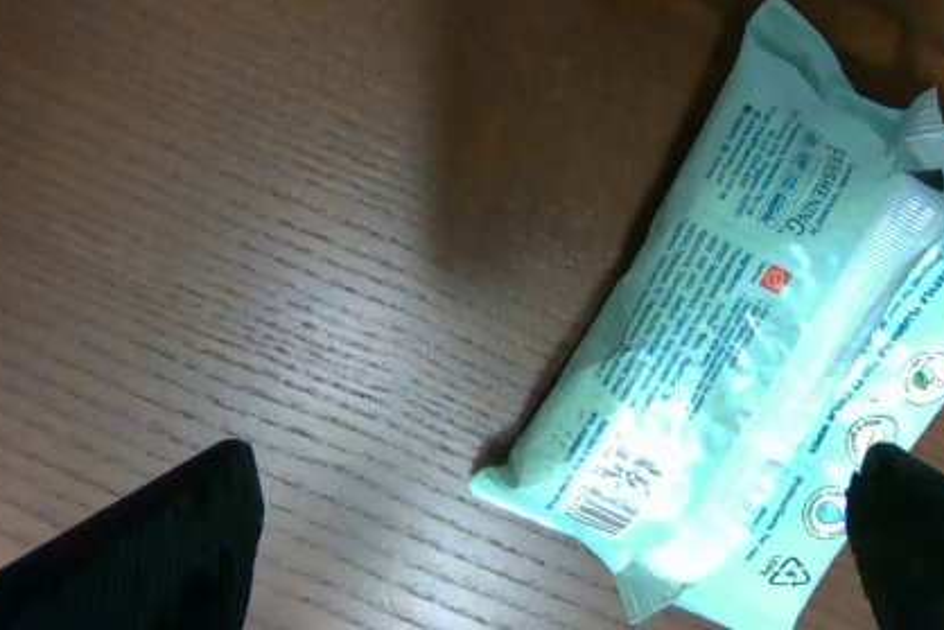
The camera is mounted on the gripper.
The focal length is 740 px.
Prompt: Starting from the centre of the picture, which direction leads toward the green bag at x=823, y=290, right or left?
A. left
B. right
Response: B. right

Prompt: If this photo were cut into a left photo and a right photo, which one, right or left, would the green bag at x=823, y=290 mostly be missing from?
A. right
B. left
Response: B. left

